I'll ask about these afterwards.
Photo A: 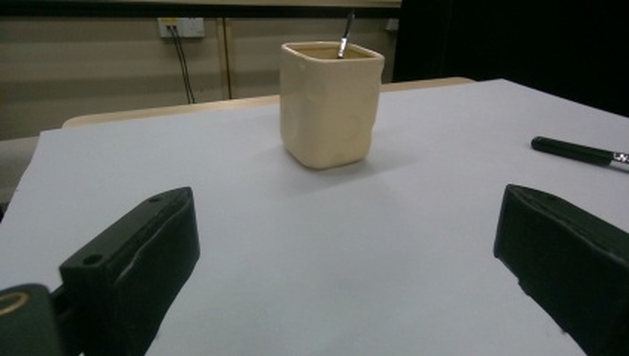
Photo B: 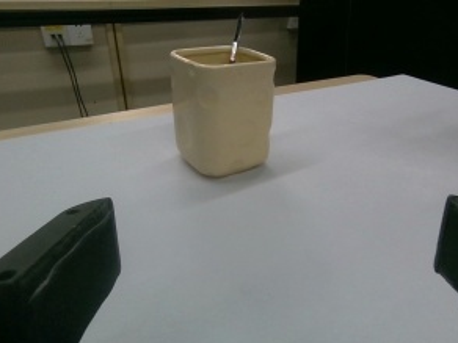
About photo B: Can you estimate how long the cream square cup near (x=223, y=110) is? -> 13.7 centimeters
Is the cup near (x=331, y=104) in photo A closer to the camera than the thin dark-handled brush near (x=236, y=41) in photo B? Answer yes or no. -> yes
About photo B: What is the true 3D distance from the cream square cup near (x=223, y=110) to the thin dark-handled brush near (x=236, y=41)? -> 9.8 centimeters
